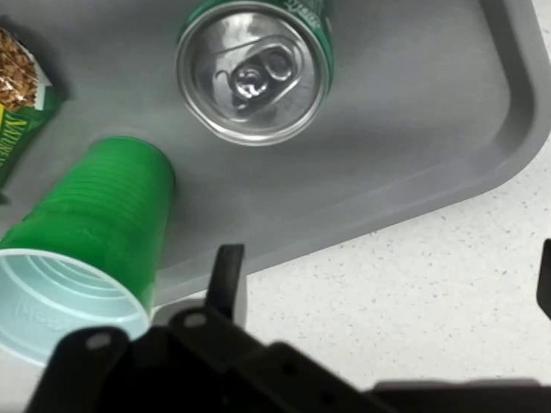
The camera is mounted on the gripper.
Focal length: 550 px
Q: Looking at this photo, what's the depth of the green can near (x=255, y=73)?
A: 187 millimeters
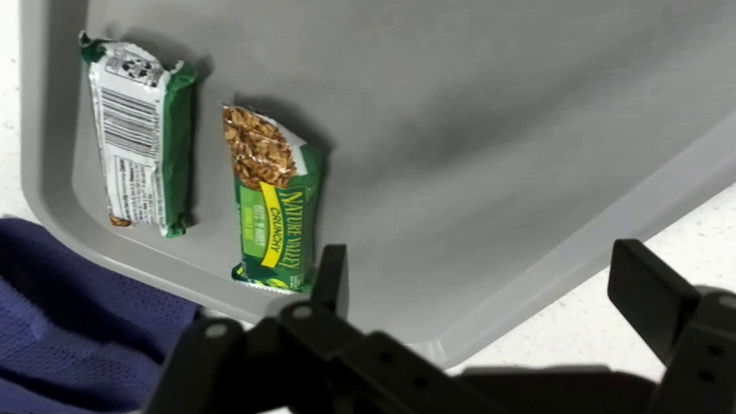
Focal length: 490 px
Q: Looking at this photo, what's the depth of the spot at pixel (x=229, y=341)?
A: 103 millimeters
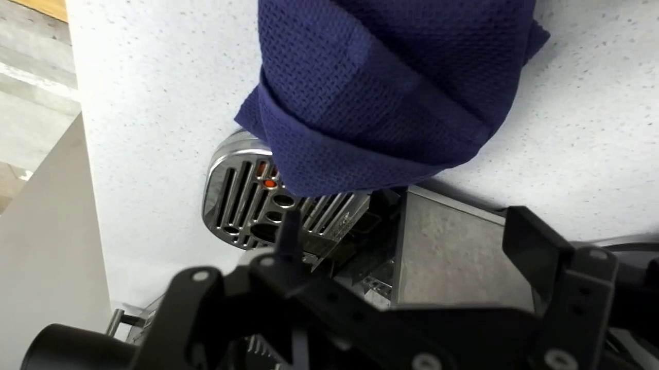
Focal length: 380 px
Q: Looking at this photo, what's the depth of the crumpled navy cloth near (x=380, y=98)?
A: 218 millimeters
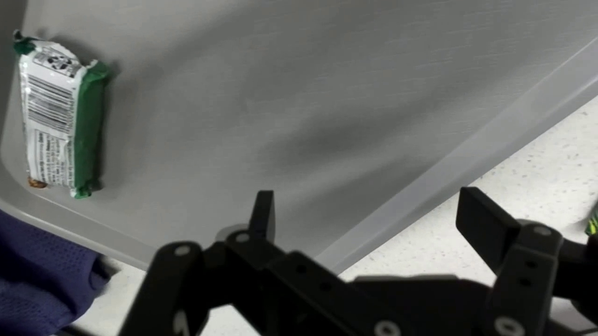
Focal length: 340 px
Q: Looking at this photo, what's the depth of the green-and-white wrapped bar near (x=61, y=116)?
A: 208 millimeters
